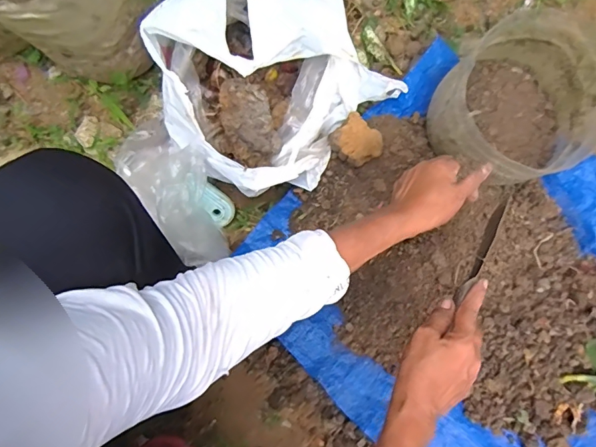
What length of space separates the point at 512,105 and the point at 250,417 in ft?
1.900

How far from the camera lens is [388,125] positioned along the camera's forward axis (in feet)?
2.151

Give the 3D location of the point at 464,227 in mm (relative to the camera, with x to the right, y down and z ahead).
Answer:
(236, 4, 612)

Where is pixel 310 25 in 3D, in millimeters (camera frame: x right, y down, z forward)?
(15, -255, 544)

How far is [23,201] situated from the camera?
272 millimetres

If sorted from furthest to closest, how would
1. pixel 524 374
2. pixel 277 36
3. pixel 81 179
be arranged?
pixel 524 374
pixel 277 36
pixel 81 179

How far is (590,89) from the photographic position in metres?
0.534

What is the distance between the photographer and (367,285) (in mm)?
627

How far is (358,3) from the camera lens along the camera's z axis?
25.89 inches

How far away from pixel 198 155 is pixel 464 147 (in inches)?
13.64

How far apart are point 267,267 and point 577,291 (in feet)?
1.581

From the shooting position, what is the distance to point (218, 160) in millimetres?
596

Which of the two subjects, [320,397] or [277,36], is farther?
[320,397]

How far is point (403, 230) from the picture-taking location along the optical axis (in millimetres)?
434

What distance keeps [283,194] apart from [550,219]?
40.1cm

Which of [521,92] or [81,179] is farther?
[521,92]

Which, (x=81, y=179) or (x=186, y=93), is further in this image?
(x=186, y=93)

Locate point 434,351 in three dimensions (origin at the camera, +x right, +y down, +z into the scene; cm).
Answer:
(13.4, 12.5, 42.9)

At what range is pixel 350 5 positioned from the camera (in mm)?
661

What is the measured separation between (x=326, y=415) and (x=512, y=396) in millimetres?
258

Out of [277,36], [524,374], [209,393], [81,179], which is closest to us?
[81,179]

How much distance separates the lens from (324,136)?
647mm

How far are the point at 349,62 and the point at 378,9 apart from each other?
0.123 meters
